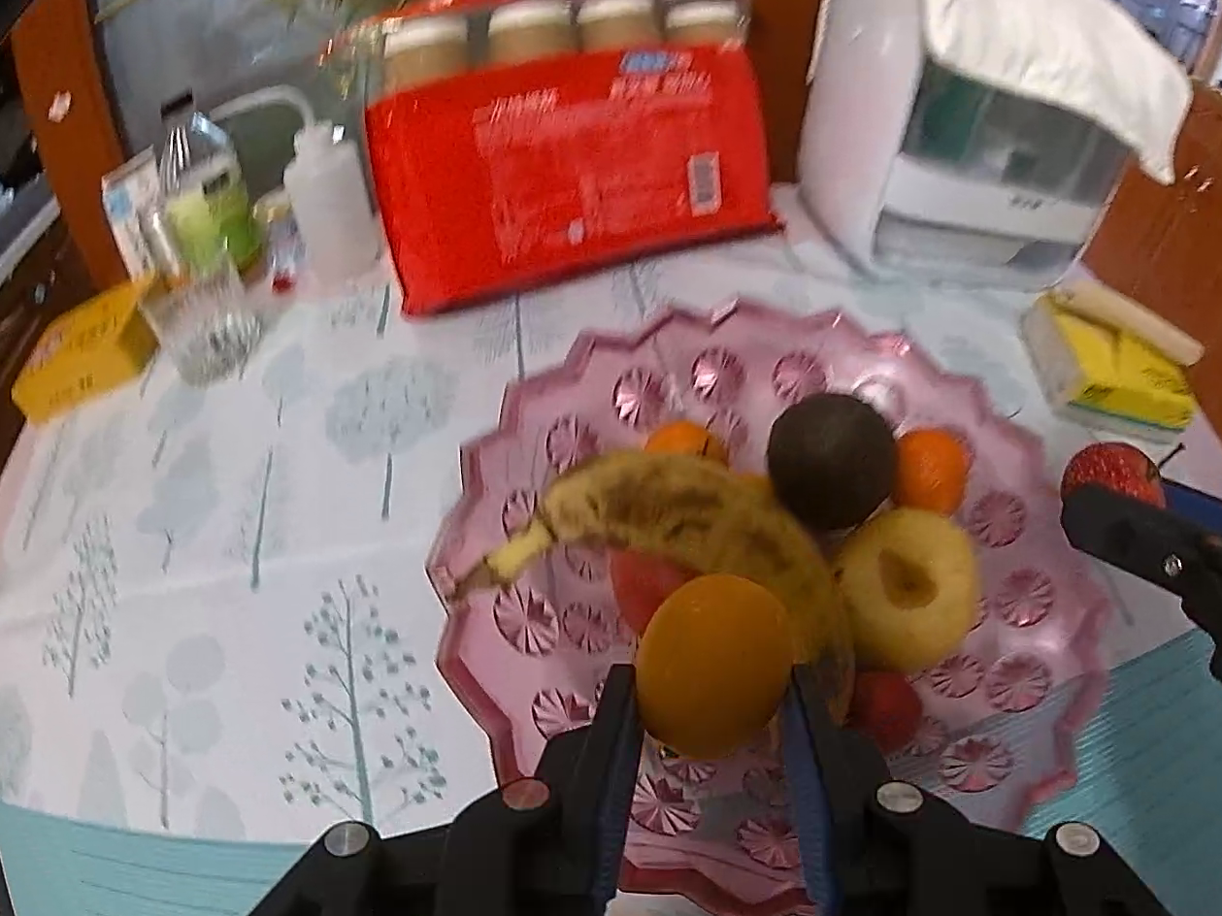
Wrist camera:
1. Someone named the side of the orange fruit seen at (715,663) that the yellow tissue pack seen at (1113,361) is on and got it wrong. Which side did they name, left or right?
left
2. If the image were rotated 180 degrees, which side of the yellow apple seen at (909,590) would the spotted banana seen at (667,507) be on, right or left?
right
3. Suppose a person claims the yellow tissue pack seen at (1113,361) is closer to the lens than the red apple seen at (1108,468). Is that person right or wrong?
wrong
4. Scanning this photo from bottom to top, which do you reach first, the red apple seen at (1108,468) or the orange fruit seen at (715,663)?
the orange fruit
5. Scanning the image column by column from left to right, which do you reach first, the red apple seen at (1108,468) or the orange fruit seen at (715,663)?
the orange fruit
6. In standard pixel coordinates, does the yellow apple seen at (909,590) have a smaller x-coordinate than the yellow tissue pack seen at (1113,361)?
yes
